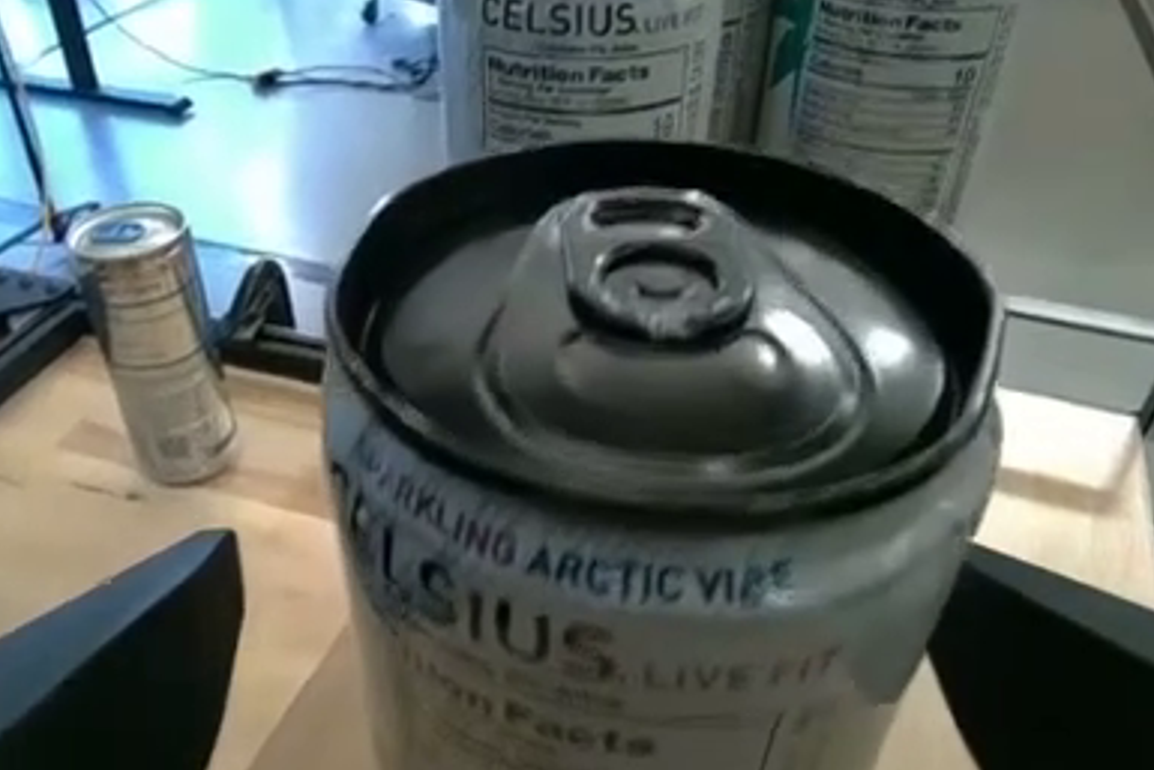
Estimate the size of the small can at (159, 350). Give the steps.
Real size ≈ 14.0 cm
Edges: (120, 204), (194, 479)
Size in the image = √((194 - 120)² + (479 - 204)²) = 285 px
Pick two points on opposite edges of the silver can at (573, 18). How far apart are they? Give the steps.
Real size ≈ 5.2 cm
Edges: (442, 22), (721, 14)
Size in the image = √((721 - 442)² + (22 - 14)²) = 279 px
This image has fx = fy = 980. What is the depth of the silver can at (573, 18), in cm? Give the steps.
Distance from the camera = focal length × real size / size in the image = 980 × 5.2 / 279 = 18.3 cm
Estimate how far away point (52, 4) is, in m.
2.935
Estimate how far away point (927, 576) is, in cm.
8.0
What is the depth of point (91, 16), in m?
3.536
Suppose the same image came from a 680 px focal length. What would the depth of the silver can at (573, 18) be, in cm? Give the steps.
Distance from the camera = focal length × real size / size in the image = 680 × 5.2 / 279 = 12.7 cm
